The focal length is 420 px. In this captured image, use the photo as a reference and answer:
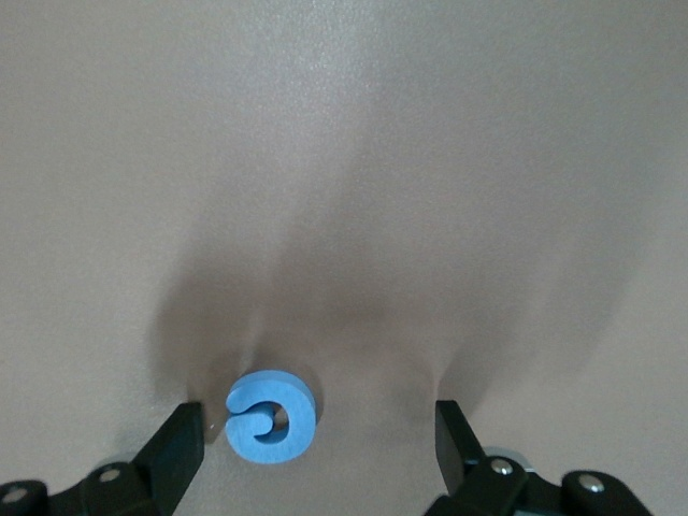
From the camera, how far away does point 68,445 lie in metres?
0.151

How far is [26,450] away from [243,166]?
13.2cm

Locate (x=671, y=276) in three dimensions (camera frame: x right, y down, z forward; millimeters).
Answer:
(115, 6, 146)

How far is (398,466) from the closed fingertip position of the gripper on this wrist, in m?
0.036

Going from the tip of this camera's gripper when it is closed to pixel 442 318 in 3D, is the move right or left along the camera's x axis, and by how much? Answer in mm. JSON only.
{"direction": "right", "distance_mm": 45}

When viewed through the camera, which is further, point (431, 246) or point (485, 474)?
point (431, 246)

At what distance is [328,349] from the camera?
0.485 ft

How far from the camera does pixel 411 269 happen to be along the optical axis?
0.144 meters

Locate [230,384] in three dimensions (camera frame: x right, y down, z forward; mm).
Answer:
(-42, 45, 149)

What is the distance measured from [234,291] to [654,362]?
15.4 centimetres

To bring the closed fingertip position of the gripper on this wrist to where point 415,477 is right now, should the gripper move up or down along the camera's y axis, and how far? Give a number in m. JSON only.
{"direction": "down", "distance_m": 0.023}

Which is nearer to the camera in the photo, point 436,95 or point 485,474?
point 485,474

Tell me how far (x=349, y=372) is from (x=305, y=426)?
24 mm

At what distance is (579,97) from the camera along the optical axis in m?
0.136

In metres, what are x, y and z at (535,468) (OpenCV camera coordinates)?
(0.072, 0.079, 0.156)

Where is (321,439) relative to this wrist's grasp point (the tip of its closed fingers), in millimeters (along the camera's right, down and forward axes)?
(2, 7, -11)

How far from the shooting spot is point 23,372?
14.6cm

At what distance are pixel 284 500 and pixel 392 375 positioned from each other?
0.211ft

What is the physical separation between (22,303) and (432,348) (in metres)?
0.144

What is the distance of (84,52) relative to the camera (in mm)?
131

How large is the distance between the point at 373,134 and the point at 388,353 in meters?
0.075

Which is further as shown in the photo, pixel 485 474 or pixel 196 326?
pixel 196 326

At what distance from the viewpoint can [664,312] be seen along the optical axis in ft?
0.486

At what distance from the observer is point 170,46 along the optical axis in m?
0.131

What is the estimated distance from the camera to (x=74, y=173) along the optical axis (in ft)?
0.447
